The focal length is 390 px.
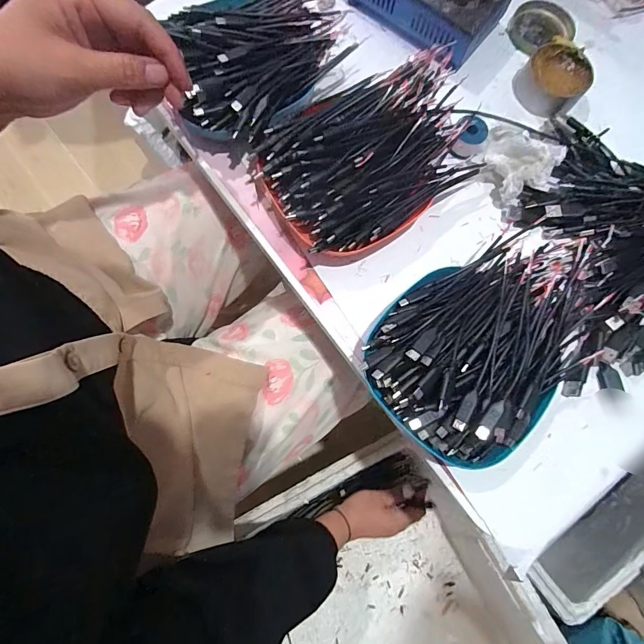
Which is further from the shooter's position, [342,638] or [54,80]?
[342,638]

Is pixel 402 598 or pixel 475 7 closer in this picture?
pixel 475 7

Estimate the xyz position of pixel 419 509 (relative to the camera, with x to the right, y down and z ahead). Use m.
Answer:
(0.135, 0.260, 0.535)

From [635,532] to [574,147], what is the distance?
0.594 m

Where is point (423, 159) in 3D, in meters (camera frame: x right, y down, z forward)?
(0.085, -0.137, 0.327)

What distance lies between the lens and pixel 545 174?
344 mm

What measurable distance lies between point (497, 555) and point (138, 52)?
63.9cm

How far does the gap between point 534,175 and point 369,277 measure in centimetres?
17.3

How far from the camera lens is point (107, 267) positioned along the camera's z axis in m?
0.394

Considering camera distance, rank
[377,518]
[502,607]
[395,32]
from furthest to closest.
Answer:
[502,607], [377,518], [395,32]

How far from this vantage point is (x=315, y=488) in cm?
53.7

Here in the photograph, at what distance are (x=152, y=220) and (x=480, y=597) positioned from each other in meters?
0.697

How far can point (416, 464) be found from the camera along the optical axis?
0.613 metres

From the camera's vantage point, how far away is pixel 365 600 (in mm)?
602

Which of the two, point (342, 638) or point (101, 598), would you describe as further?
point (342, 638)

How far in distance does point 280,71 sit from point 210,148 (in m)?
0.092

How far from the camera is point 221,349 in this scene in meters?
0.421

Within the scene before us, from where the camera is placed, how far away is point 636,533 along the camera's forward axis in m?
0.595

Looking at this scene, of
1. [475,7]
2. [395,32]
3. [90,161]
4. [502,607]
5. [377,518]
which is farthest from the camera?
[90,161]

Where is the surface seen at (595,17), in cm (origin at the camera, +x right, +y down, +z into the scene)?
(30.2, -33.7, 42.7)

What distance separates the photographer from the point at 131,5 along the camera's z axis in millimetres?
241

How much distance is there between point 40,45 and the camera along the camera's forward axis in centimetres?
23.2

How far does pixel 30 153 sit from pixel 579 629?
142.6 cm
